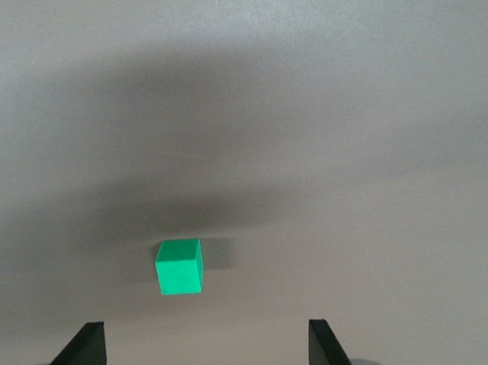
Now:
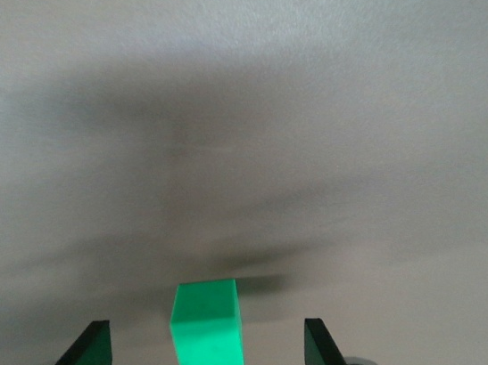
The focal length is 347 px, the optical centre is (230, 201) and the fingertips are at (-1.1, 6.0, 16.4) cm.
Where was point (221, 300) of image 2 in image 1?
[188, 250]
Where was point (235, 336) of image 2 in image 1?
[196, 271]
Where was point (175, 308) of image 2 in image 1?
[159, 254]
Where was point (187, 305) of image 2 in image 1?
[166, 252]
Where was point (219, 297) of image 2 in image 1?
[187, 248]
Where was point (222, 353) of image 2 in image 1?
[187, 282]
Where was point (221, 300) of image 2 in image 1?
[188, 250]
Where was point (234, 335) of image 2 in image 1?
[195, 270]
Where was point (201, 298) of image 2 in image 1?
[176, 248]
